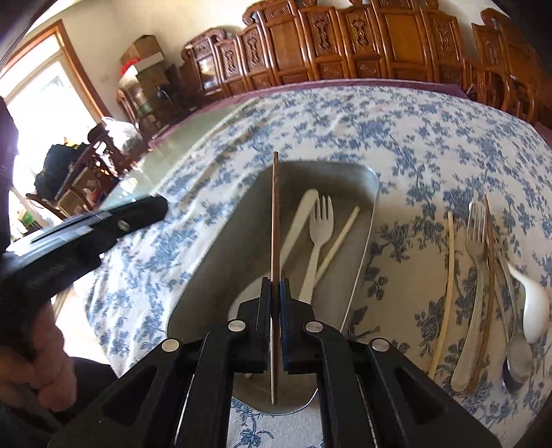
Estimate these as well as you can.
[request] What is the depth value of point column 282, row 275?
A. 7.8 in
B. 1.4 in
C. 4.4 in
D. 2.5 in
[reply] A. 7.8 in
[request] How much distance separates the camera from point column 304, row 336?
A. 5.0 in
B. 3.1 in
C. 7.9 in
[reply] B. 3.1 in
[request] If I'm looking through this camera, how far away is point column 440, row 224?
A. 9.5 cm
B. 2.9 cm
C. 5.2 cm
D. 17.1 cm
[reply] D. 17.1 cm
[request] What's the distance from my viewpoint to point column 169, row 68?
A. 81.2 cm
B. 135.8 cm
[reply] B. 135.8 cm
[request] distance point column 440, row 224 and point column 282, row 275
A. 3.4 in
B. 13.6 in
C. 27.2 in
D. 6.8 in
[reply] D. 6.8 in
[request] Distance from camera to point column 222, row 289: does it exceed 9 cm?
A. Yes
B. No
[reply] A. Yes
